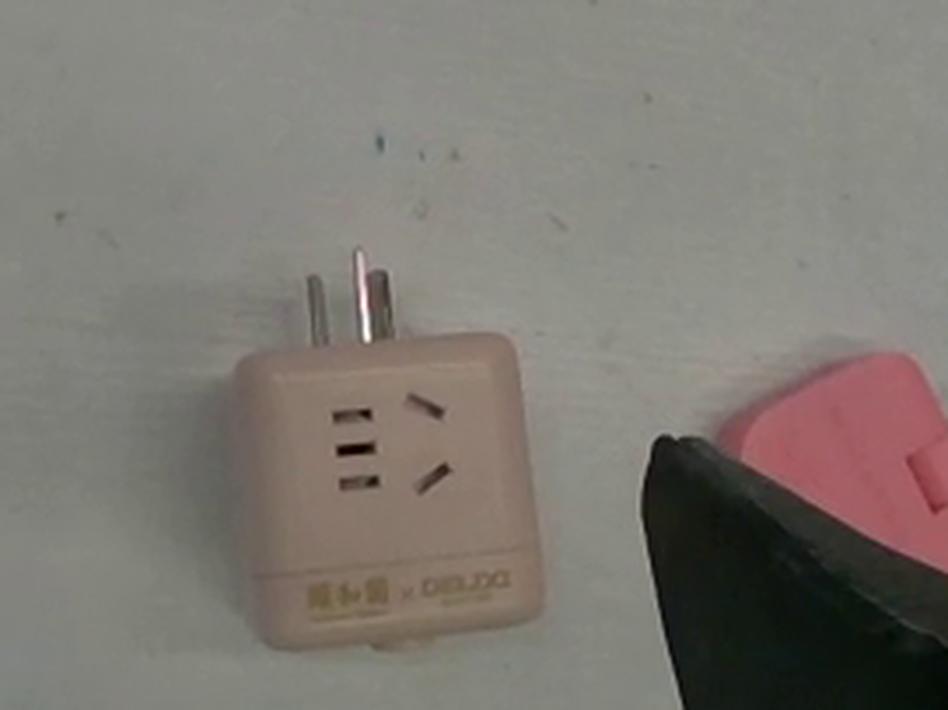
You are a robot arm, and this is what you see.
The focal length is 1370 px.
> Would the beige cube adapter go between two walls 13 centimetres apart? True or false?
true
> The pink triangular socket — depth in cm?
~31.6 centimetres
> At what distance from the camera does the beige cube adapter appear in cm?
~25.9 centimetres
